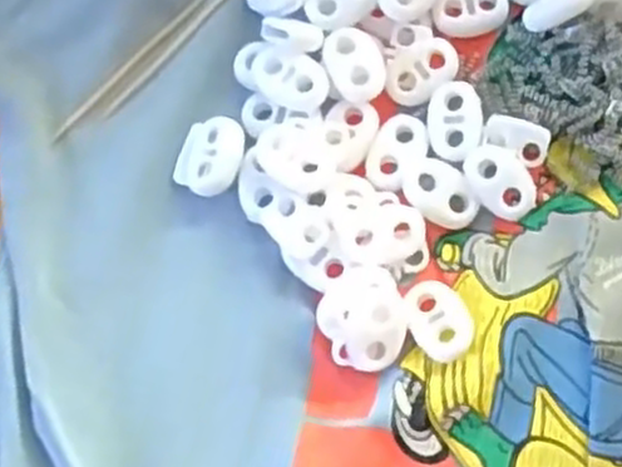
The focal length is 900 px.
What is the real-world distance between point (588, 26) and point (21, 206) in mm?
164

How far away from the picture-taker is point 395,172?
0.248m

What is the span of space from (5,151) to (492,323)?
0.465 ft

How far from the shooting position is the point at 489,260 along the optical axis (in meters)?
0.241

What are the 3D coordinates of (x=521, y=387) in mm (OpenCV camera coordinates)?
(55, 40, 232)

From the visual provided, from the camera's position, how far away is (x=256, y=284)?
0.250 meters

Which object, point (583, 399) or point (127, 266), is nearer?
point (583, 399)

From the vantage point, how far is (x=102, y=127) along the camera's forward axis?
0.271 metres

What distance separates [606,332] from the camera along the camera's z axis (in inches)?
9.05

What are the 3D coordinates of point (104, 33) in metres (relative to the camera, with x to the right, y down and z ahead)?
(-0.058, -0.058, 0.274)

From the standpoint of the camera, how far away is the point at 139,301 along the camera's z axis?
0.254 meters

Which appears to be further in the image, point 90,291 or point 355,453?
point 90,291

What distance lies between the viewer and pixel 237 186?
0.254 meters

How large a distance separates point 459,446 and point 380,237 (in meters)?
0.057

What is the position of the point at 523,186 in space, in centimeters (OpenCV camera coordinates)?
(5.8, -1.3, 24.0)

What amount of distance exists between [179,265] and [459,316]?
0.252 feet

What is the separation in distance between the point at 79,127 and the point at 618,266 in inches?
6.14

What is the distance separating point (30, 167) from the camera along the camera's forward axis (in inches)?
10.57

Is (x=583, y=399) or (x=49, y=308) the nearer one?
(x=583, y=399)

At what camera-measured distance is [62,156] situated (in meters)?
0.271

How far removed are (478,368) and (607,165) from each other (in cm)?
6.7
